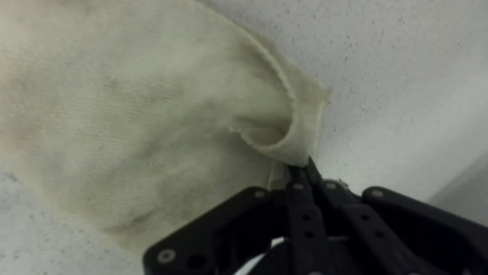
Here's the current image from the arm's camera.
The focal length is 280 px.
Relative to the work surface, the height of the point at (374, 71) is 0.000 m.
